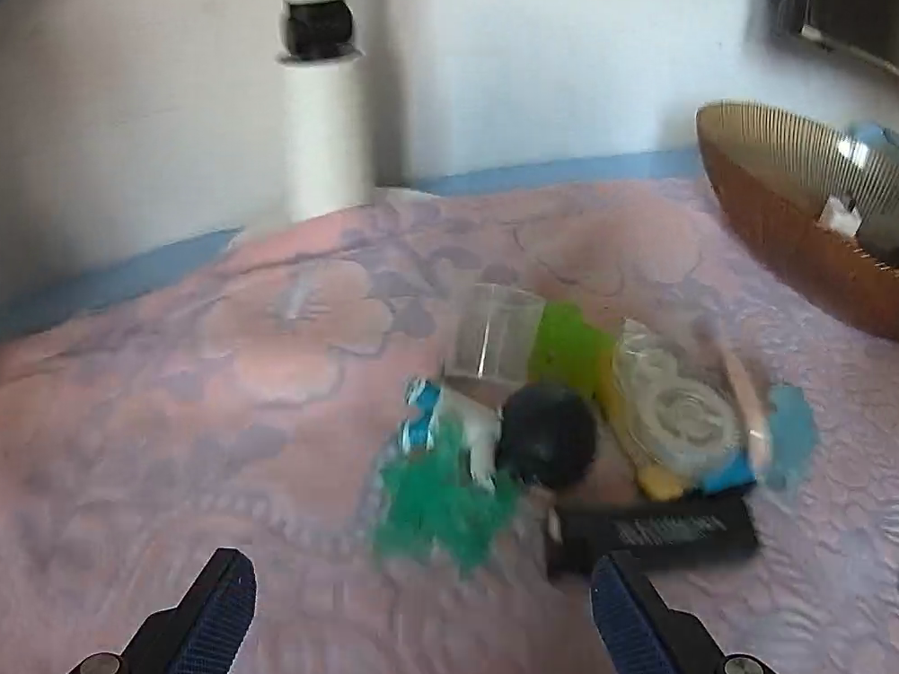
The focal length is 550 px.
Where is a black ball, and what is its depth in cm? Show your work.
Position in the image: (549, 434)
Edges: (501, 429), (596, 441)
Apparent size = √((596 − 501)² + (441 − 429)²) = 96 px
Real size ≈ 3.3 cm
Depth = focal length × real size / apparent size = 550 × 3.3 / 96 = 18.9 cm
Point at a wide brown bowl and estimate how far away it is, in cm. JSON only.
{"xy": [839, 253], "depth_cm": 20.5}
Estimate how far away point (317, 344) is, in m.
0.23
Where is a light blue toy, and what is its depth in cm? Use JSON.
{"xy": [789, 433], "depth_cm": 18.9}
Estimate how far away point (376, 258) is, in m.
0.26
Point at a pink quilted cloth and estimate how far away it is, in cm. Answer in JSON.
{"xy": [111, 495], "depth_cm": 19.5}
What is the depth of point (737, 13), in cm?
34.2
